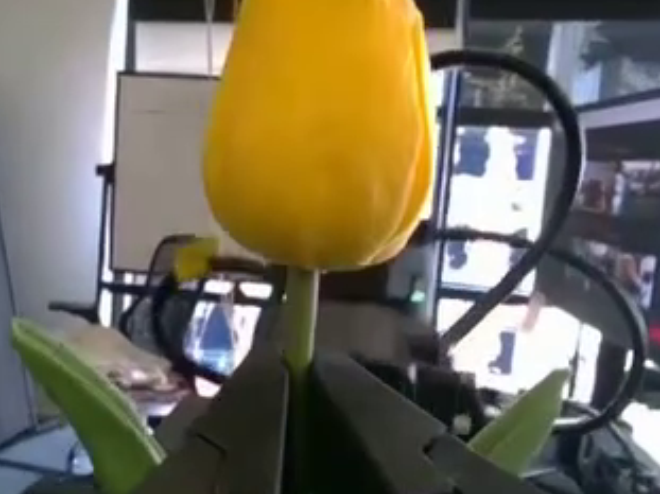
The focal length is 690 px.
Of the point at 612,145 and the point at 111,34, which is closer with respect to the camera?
the point at 612,145

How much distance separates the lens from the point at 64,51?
3175mm

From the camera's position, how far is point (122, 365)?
7.426 feet

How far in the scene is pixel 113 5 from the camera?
3.174 meters

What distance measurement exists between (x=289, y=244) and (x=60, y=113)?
3406 millimetres

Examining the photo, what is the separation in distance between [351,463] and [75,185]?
335.8 cm

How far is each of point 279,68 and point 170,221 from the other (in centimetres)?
306.3

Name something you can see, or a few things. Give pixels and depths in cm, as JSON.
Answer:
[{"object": "yellow tulip", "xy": [319, 107], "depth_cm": 9.1}]

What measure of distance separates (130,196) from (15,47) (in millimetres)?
954

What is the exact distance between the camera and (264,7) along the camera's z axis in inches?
3.75

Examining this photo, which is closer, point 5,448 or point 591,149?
point 591,149

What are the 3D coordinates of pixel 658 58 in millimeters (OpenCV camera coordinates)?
(1547, -900, 3511)

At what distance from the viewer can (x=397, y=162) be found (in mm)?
94

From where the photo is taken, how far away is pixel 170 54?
346.2 centimetres

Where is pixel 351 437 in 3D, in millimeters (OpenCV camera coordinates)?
(2, 21, 77)

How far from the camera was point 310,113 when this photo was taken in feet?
0.297

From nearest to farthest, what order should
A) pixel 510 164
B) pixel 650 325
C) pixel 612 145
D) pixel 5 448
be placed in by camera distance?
pixel 650 325
pixel 612 145
pixel 5 448
pixel 510 164

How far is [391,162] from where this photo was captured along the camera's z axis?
0.093 m
